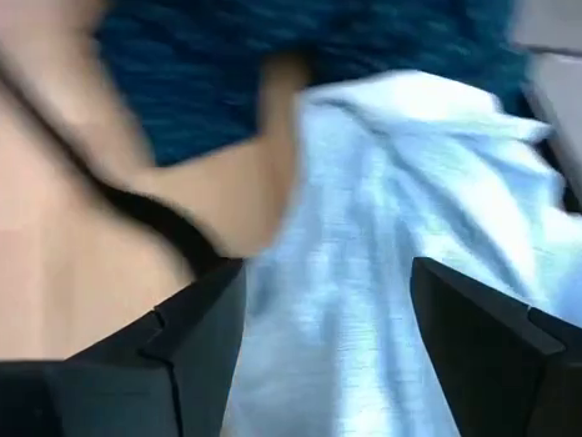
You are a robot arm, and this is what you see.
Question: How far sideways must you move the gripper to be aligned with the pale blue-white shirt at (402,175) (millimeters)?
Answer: Estimate: 42 mm to the right.

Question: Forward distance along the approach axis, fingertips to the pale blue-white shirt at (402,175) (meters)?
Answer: 0.111 m from the fingertips.

